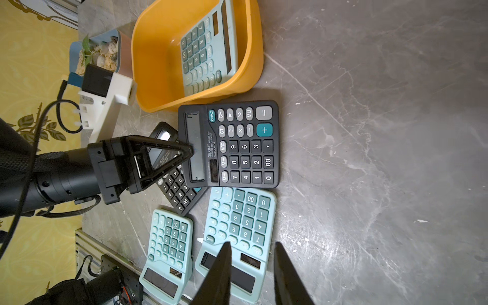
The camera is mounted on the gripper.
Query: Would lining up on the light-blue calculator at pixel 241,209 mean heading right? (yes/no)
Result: no
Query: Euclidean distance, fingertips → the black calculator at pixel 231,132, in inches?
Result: 8 inches
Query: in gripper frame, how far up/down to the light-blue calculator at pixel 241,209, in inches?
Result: down: 4 inches
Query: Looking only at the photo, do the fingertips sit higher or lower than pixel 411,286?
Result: higher
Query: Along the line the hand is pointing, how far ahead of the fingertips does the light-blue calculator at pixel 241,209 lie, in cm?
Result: 15 centimetres
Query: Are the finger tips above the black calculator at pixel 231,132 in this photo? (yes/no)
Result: no
